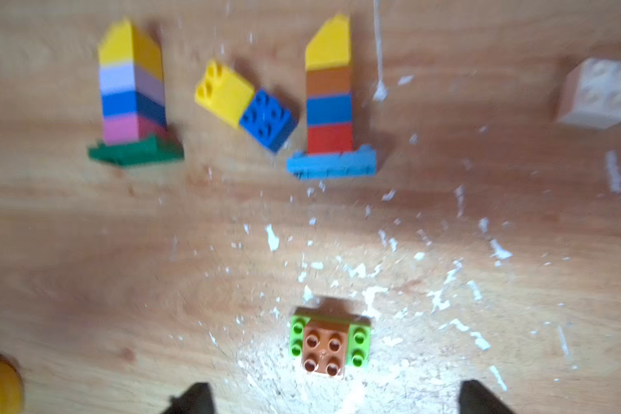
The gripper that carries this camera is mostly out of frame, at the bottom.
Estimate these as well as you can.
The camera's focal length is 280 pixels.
Q1. Along the approach direction, how far is the white square brick past the fingertips, in m?
A1. 0.141

Q2. Does the hand have to go higher or lower in its camera image to point at the white square brick?
A2. up

Q3. Is the white square brick found on the right side of the jaws from the camera's view? Return a boolean.
A3. true

